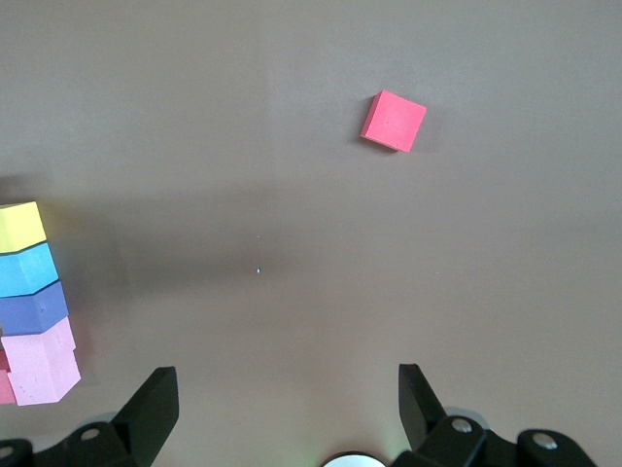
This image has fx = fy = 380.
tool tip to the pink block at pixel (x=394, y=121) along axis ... 0.327 m
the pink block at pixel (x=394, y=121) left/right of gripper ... right
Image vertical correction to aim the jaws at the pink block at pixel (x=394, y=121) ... up
